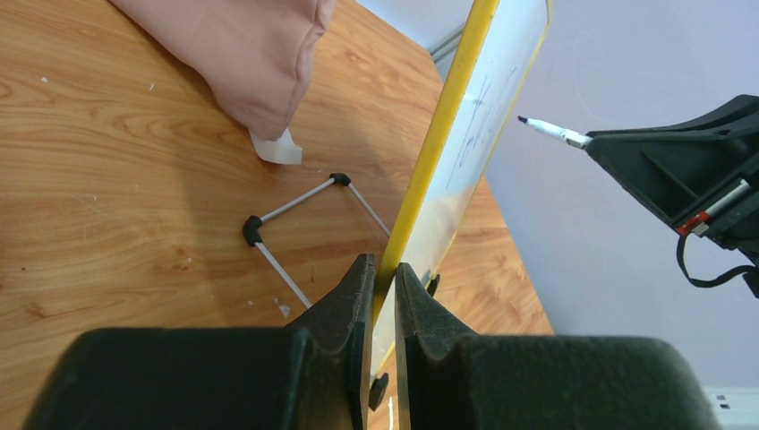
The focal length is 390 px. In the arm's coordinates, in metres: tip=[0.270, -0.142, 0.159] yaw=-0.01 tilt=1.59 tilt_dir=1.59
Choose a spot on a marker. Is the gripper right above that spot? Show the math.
Marker: at (570, 136)
Where the gripper would land: (384, 267)
Offset right in the picture ≈ 0.119 m
Offset up in the picture ≈ 0.143 m
Picture right, in the arm's axes = (cos(yaw), sin(yaw)) = (cos(-0.01), sin(-0.01)) = (1.000, -0.010)
Picture up, in the arm's axes = (-sin(yaw), cos(yaw)) = (0.010, 1.000)
Move = offset right × picture right + offset up × picture up = 0.119 × (1.000, -0.010) + 0.143 × (0.010, 1.000) = (0.120, 0.142) m
New position = tip + move = (0.270, -0.142) + (0.120, 0.142) = (0.390, 0.000) m
Length of the move = √(0.120² + 0.142²) = 0.186 m
Lined up (within 0.02 m)? 0.186 ≥ 0.02, so no
